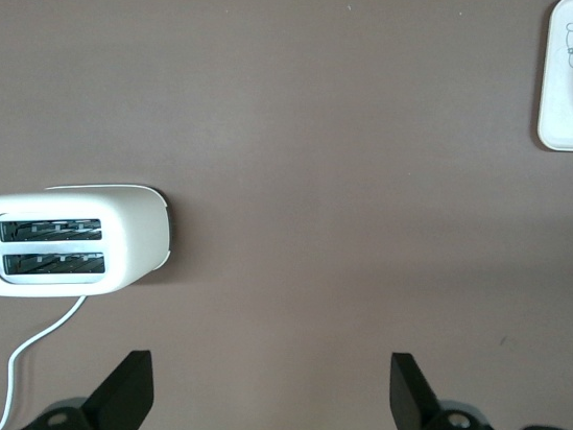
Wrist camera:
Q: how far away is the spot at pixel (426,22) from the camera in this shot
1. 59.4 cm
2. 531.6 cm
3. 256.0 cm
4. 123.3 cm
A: 1
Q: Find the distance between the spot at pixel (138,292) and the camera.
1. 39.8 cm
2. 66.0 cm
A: 2
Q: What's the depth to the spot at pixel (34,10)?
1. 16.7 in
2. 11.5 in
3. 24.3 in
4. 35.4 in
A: 3
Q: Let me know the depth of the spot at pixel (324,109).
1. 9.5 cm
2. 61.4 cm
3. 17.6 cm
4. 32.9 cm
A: 2
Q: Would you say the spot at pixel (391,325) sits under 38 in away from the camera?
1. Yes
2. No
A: 1
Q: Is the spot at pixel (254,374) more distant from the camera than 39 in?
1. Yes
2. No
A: 2
